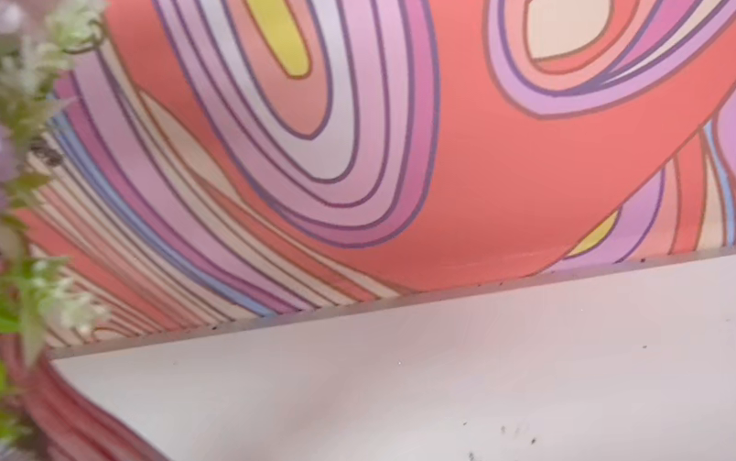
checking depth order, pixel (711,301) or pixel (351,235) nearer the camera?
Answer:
pixel (711,301)
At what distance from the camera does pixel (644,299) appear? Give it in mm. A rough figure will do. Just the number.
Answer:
433
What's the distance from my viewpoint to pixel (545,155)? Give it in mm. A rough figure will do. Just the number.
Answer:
465
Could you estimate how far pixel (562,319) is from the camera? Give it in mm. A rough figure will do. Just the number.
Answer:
443
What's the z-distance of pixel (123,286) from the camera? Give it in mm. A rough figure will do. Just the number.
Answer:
595
